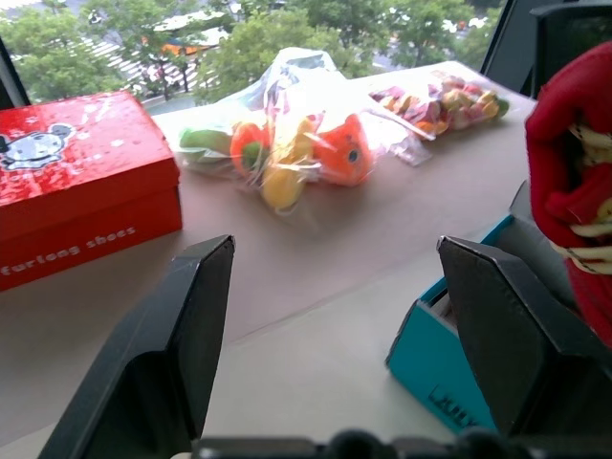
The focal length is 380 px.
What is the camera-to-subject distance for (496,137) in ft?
1.646

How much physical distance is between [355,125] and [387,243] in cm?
13.0

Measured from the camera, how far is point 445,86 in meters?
0.540

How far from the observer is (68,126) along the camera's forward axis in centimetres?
32.8

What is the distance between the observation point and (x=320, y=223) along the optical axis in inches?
14.21

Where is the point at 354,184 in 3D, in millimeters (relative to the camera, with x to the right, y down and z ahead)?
(52, -49, 400)

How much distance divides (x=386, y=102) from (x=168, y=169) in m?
0.333

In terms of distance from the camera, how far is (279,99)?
1.340 feet

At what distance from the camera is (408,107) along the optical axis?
50.9 cm

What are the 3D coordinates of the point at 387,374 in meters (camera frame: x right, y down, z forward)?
(0.055, 0.097, 0.252)

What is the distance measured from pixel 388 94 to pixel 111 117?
364 millimetres

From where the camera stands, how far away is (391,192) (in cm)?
40.4

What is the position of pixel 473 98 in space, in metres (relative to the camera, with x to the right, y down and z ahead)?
(0.239, -0.188, 0.531)

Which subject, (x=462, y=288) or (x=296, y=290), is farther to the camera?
(x=296, y=290)

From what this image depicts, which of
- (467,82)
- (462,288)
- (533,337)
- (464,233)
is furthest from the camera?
(467,82)

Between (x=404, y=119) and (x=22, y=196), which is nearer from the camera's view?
(x=22, y=196)

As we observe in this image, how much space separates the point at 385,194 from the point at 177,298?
0.355 m

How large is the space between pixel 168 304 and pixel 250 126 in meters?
0.341

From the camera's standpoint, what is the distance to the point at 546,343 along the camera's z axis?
0.201ft

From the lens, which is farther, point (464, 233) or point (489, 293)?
point (464, 233)

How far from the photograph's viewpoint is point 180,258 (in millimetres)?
81

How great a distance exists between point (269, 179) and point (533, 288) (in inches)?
11.77

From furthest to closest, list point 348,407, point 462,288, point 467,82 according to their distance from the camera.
point 467,82
point 348,407
point 462,288
